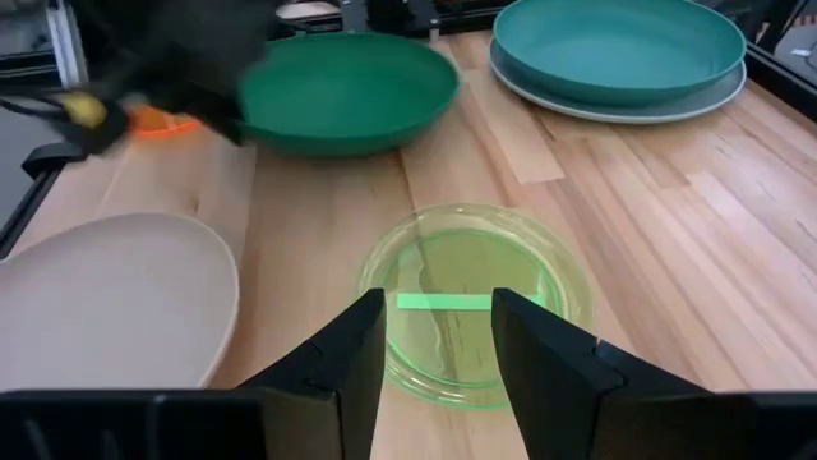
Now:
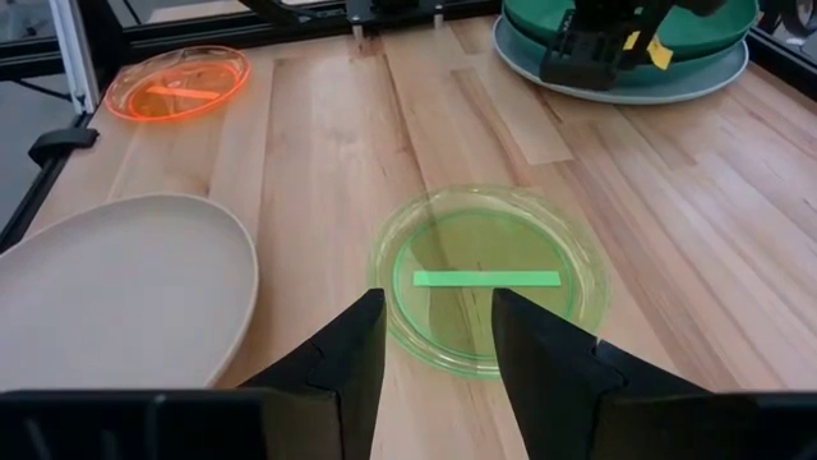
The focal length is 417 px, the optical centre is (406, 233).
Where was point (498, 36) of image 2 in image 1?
[492, 54]
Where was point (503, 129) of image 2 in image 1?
[494, 147]
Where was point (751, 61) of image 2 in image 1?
[750, 80]
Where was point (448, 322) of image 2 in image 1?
[430, 347]
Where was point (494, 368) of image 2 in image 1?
[478, 393]
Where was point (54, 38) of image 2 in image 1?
[51, 51]
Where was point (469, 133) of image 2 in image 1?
[459, 151]
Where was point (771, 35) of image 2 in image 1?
[772, 52]
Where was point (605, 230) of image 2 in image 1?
[594, 253]
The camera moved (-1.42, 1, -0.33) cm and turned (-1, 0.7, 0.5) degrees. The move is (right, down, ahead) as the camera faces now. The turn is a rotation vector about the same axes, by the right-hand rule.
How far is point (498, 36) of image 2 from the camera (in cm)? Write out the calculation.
In image 1: (492, 54)
Lens distortion: small
Corrected for the turn = (492, 54) rotated by (1, -0.7, -0.5) degrees = (486, 45)
Disparity in x = 486 - 498 = -12 px
Pixels from centre = 486 - 406 = 80 px
Depth = (focal length * move right - pixels from centre * move ahead) / disparity = (417 * (-1.42) - 80 * (-0.33)) / (-12) = (-592.14 - (-26.4)) / (-12) = -565.74 / (-12) = 47.1 cm
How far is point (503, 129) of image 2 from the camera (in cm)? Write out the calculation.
In image 1: (494, 147)
Lens distortion: small
Corrected for the turn = (494, 147) rotated by (1, -0.7, -0.5) degrees = (488, 139)
Disparity in x = 488 - 503 = -15 px
Pixels from centre = 488 - 406 = 82 px
Depth = (focal length * move right - pixels from centre * move ahead) / disparity = (417 * (-1.42) - 82 * (-0.33)) / (-15) = (-592.14 - (-27.06)) / (-15) = -565.08 / (-15) = 37.7 cm
